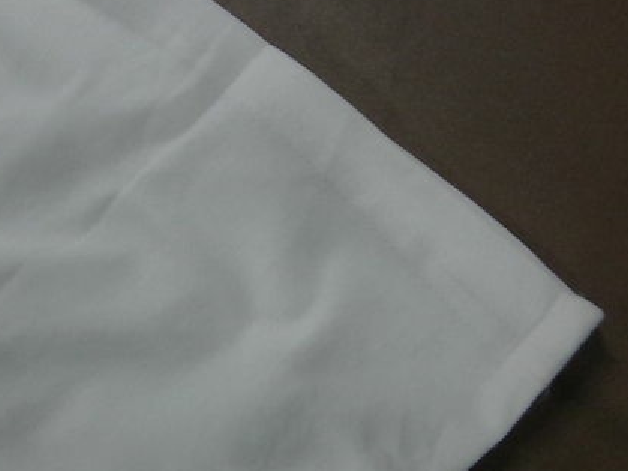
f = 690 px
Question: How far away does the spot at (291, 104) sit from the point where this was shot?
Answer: about 21.0 centimetres

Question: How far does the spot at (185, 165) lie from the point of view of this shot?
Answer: about 21.0 centimetres

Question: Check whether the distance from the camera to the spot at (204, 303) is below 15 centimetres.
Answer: nope

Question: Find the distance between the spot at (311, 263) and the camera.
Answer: about 19.6 centimetres

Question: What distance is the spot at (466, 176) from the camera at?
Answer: about 19.7 centimetres

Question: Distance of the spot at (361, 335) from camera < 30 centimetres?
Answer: yep

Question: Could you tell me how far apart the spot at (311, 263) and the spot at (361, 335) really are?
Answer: about 2.5 centimetres

